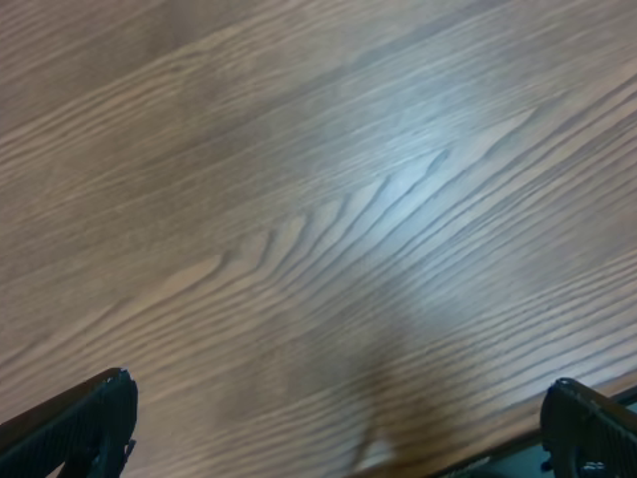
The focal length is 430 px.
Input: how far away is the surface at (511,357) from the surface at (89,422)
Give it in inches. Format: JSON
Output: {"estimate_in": 11.1}
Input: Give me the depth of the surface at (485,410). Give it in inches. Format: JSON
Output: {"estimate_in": 11.6}
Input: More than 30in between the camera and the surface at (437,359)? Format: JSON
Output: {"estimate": false}
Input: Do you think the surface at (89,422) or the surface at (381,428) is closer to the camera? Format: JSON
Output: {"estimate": "surface at (89,422)"}
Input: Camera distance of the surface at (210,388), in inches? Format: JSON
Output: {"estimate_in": 12.7}
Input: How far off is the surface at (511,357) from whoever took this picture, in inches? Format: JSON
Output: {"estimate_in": 11.6}
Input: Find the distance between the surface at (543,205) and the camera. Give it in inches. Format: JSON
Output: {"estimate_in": 11.7}
